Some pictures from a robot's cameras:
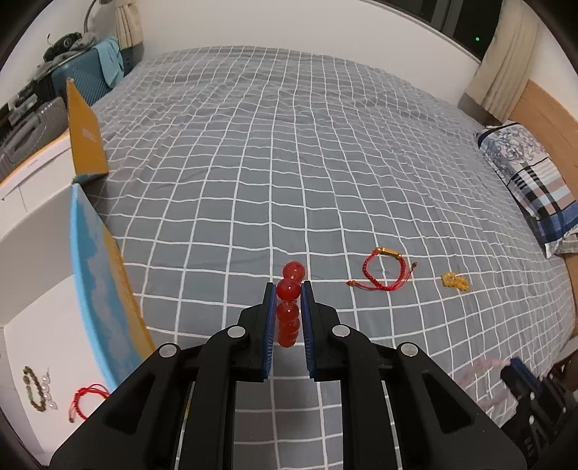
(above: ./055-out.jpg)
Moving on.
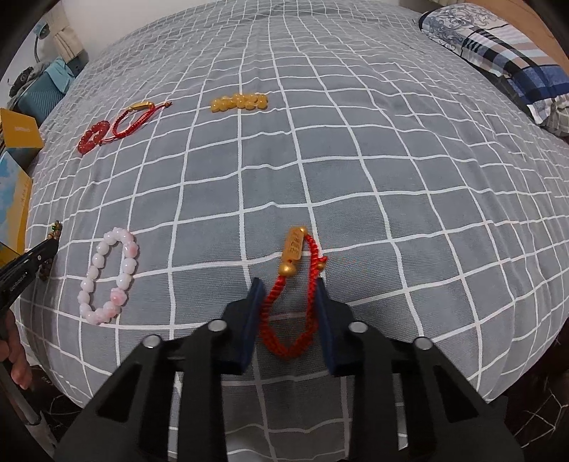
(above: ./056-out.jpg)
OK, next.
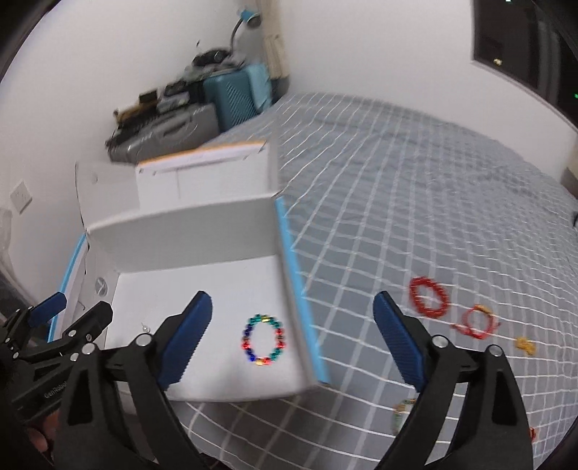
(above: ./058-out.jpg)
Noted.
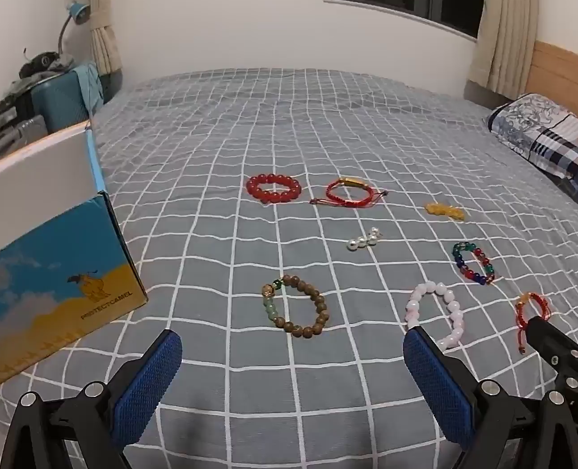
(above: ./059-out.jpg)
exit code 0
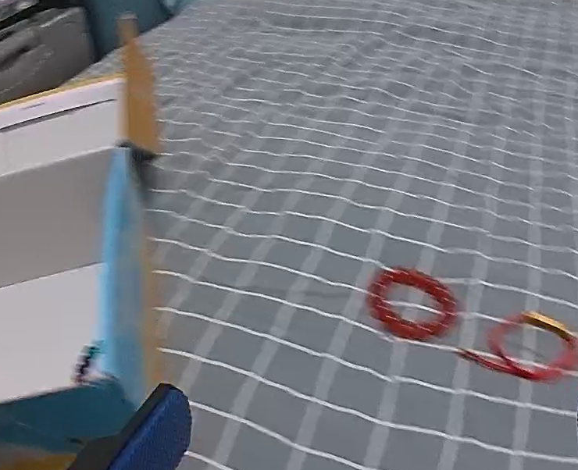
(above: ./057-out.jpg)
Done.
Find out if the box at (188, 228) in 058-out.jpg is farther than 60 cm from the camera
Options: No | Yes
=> No
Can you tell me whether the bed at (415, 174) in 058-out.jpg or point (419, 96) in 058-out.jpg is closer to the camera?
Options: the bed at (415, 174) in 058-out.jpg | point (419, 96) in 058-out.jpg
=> the bed at (415, 174) in 058-out.jpg
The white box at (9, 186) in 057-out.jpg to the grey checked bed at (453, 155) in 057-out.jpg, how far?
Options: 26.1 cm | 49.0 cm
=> 49.0 cm
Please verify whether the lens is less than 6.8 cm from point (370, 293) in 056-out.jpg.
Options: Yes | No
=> No
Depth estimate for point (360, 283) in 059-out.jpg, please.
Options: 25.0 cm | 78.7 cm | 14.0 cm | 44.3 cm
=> 25.0 cm
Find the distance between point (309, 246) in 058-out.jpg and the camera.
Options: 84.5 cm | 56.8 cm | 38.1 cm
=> 38.1 cm
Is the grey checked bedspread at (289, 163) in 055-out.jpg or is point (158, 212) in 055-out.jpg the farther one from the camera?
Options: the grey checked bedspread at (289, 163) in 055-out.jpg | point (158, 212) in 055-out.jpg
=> the grey checked bedspread at (289, 163) in 055-out.jpg
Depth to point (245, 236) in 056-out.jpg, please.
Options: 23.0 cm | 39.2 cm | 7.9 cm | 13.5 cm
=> 13.5 cm
